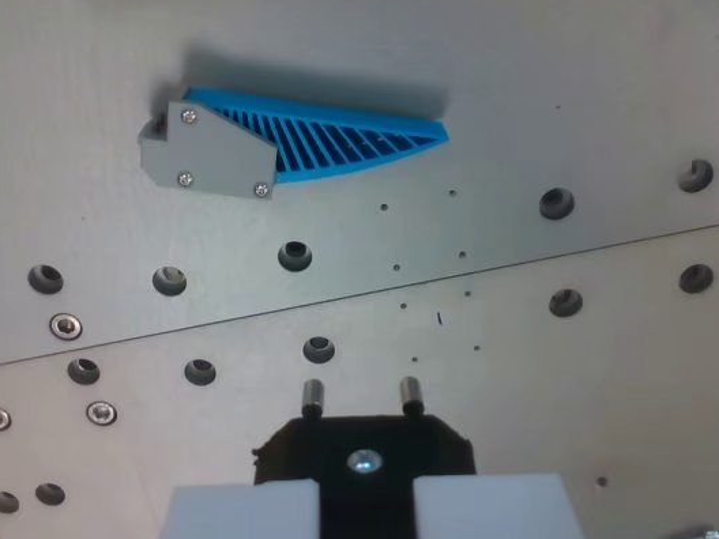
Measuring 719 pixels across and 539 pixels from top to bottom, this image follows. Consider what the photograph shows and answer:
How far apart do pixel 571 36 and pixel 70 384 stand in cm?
33.3

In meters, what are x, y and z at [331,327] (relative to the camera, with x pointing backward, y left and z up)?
(-0.468, 0.016, -0.033)

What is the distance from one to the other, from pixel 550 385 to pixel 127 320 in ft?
0.82

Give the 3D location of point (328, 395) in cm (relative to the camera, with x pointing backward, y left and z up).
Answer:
(-48.9, 1.8, -7.5)

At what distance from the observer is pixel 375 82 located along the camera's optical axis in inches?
15.98

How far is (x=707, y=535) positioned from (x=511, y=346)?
20.7cm

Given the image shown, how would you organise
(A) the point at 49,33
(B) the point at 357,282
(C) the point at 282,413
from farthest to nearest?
(C) the point at 282,413 > (B) the point at 357,282 > (A) the point at 49,33

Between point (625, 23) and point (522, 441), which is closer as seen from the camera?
point (625, 23)

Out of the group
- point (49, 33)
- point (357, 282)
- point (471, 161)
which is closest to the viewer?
point (49, 33)

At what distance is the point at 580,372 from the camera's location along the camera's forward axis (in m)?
0.49

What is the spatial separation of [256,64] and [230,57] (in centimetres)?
1.3

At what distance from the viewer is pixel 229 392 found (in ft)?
1.59

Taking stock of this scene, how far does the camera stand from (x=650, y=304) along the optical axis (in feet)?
1.54

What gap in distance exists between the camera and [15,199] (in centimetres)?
42.7

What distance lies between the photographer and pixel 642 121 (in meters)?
0.42

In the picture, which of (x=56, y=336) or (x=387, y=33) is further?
(x=56, y=336)

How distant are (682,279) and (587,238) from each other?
2.45 inches

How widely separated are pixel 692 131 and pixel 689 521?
0.27 meters

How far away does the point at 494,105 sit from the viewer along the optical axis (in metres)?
0.41

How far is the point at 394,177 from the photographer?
42.9cm

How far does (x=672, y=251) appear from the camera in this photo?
0.46 meters

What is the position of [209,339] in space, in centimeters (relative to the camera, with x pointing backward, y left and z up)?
(-46.9, 8.6, -4.0)

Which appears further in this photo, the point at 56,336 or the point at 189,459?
the point at 189,459
